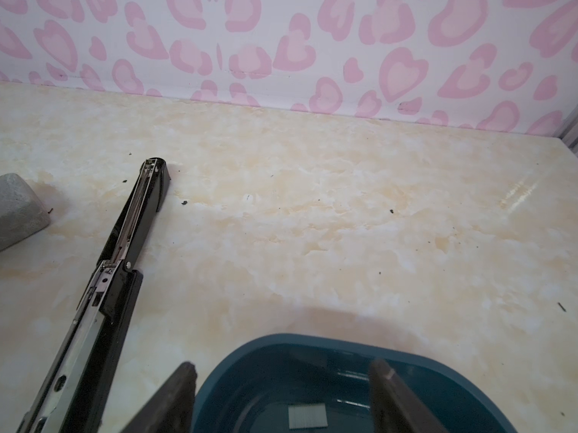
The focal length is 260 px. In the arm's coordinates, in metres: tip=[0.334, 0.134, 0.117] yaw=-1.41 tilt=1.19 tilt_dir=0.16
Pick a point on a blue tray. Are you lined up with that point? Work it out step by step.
Blue tray: pixel (284, 370)
Going straight down, the gripper lands at: (278, 417)
Offset right in the image ≈ 0.004 m
Offset up in the image ≈ 0.021 m
Image right, in the arm's axes = (cos(yaw), sin(yaw)) = (cos(-1.41), sin(-1.41)) = (0.160, -0.987)
Image up, in the arm's axes = (-sin(yaw), cos(yaw)) = (0.987, 0.160)
Move = offset right × image right + offset up × image up = 0.004 × (0.160, -0.987) + 0.021 × (0.987, 0.160) = (0.021, -0.001) m
Target = tip + move = (0.334, 0.134) + (0.021, -0.001) = (0.355, 0.133) m
Length of the move = √(0.021² + (-0.001)²) = 0.021 m
Lined up (within 0.02 m)? 0.021 ≥ 0.02, so no
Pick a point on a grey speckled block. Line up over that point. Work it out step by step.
Grey speckled block: pixel (5, 211)
Going straight down, the gripper lands at: (278, 417)
Offset right in the image ≈ -0.260 m
Offset up in the image ≈ 0.152 m
Image right, in the arm's axes = (cos(yaw), sin(yaw)) = (cos(-1.41), sin(-1.41)) = (0.160, -0.987)
Image up, in the arm's axes = (-sin(yaw), cos(yaw)) = (0.987, 0.160)
Move = offset right × image right + offset up × image up = -0.260 × (0.160, -0.987) + 0.152 × (0.987, 0.160) = (0.108, 0.281) m
Target = tip + move = (0.334, 0.134) + (0.108, 0.281) = (0.442, 0.415) m
Length of the move = √(0.108² + 0.281²) = 0.301 m
Already lined up (within 0.02 m)? 0.301 ≥ 0.02, so no
